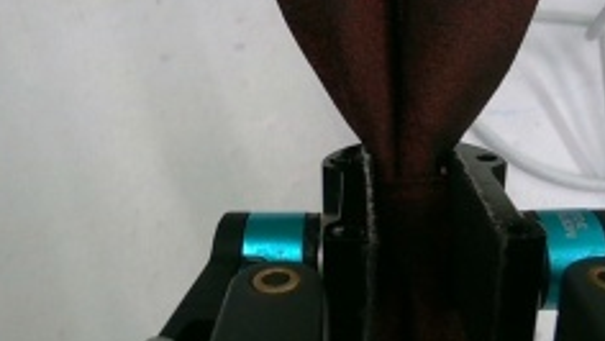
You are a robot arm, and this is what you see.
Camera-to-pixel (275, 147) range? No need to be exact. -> ~23 cm
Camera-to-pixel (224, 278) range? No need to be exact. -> ~8 cm
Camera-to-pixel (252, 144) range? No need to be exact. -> ~23 cm
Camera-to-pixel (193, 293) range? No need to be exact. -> ~8 cm
